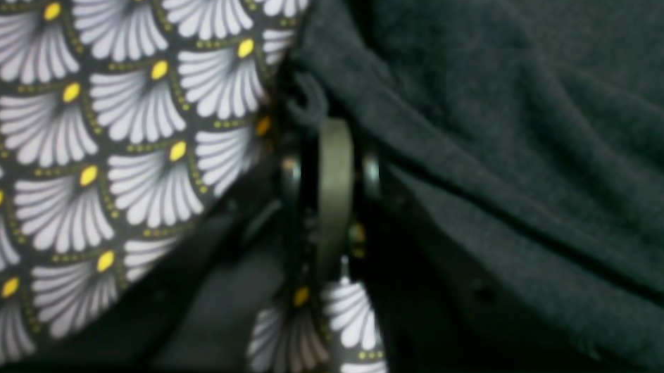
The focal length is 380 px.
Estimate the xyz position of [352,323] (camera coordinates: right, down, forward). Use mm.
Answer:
(6, 43, 122)

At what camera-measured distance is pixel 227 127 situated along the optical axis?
0.120 meters

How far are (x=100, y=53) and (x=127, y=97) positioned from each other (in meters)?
0.017

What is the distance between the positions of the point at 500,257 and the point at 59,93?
143 mm

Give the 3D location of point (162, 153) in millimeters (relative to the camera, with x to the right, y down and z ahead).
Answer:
(-54, -11, 118)

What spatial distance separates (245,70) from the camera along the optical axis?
12.1 centimetres

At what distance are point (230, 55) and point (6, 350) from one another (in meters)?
0.113

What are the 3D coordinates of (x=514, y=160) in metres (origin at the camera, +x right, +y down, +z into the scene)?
(0.054, -0.008, 0.115)

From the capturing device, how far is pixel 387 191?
0.089 meters

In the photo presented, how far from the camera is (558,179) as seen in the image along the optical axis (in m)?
0.115

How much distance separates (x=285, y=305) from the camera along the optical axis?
4.73 inches

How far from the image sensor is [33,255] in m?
0.114

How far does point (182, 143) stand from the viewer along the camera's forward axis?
119 mm

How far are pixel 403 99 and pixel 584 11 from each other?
73 millimetres

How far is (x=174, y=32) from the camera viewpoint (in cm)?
12.0

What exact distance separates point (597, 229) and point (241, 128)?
0.364ft

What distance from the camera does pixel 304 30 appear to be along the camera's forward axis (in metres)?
0.120

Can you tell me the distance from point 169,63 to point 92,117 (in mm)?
29
